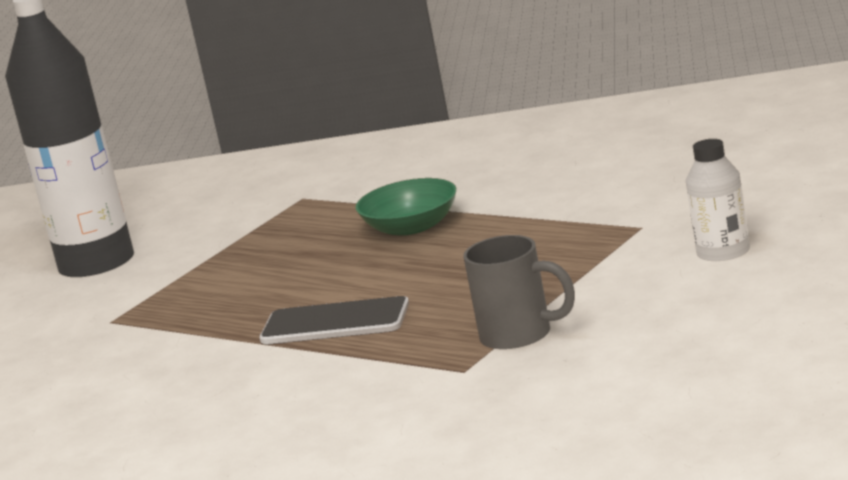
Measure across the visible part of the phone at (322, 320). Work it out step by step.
Real size ≈ 14.4 cm
Edges: (264, 327), (405, 312)
Size in the image = √((405 − 264)² + (327 − 312)²) = 142 px
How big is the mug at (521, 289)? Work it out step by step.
Real size ≈ 10.6 cm
Edges: (511, 235), (532, 343)
Size in the image = √((532 − 511)² + (343 − 235)²) = 110 px
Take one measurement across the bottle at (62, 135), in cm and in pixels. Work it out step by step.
Real size ≈ 8.5 cm
Edges: (24, 145), (101, 125)
Size in the image = √((101 − 24)² + (145 − 125)²) = 80 px
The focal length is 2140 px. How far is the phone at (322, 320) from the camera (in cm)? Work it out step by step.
Distance = focal length × real size / size in the image = 2140 × 14.4 / 142 = 217.0 cm
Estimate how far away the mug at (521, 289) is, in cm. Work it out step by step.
Distance = focal length × real size / size in the image = 2140 × 10.6 / 110 = 206.2 cm
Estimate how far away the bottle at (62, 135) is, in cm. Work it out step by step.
Distance = focal length × real size / size in the image = 2140 × 8.5 / 80 = 227.4 cm
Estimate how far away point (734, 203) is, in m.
2.079
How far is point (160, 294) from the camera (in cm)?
228.7
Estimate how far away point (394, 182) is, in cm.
237.2
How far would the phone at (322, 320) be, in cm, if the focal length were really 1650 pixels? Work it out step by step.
Distance = focal length × real size / size in the image = 1650 × 14.4 / 142 = 167.3 cm
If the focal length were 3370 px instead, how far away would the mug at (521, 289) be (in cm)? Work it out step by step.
Distance = focal length × real size / size in the image = 3370 × 10.6 / 110 = 324.7 cm
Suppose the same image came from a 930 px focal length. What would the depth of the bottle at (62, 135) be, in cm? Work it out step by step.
Distance = focal length × real size / size in the image = 930 × 8.5 / 80 = 98.8 cm
